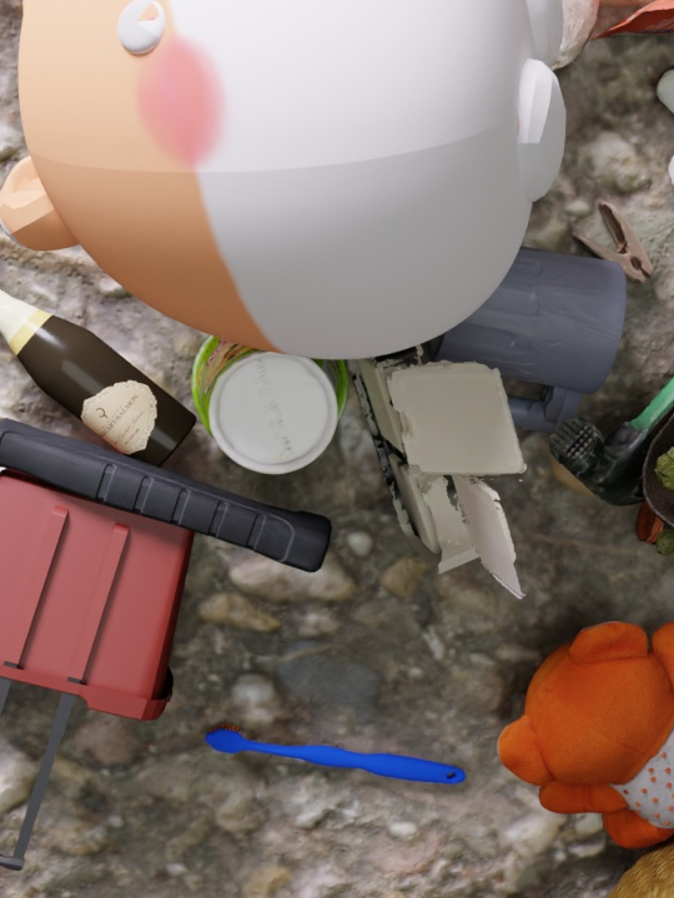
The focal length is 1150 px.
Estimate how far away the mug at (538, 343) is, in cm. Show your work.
Edge pixels: (427, 355), (625, 278)
Real span ≈ 13.3 cm
Span in pixels = √((625 - 427)² + (355 - 278)²) = 212 px
Depth = focal length · real span / span in pixels = 1150 · 13.3 / 212 = 72.1 cm
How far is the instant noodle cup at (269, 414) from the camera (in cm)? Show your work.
Edge pixels: (191, 395), (345, 395)
Real span ≈ 9.1 cm
Span in pixels = 345 - 191 = 154 px
Depth = focal length · real span / span in pixels = 1150 · 9.1 / 154 = 68.0 cm
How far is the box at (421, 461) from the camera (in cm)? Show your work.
Edge pixels: (422, 347), (495, 579)
Real span ≈ 14.0 cm
Span in pixels = √((495 - 422)² + (579 - 347)²) = 243 px
Depth = focal length · real span / span in pixels = 1150 · 14.0 / 243 = 66.3 cm
